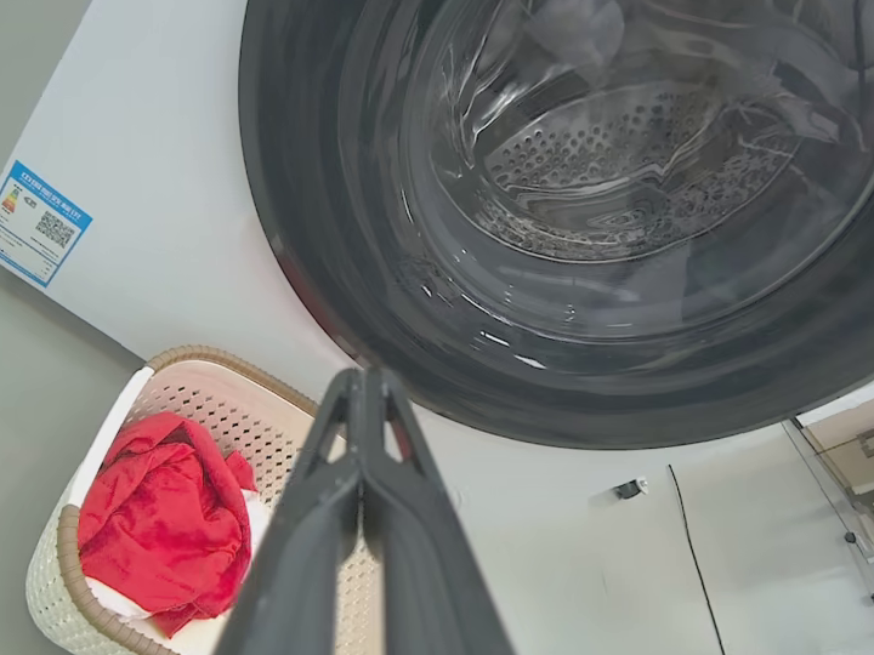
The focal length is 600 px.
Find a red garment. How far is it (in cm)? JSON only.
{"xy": [163, 514], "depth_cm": 43.0}
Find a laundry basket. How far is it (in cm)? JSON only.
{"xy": [194, 381], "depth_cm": 49.8}
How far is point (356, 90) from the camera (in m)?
0.36
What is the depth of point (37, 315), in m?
0.57
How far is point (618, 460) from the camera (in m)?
0.57
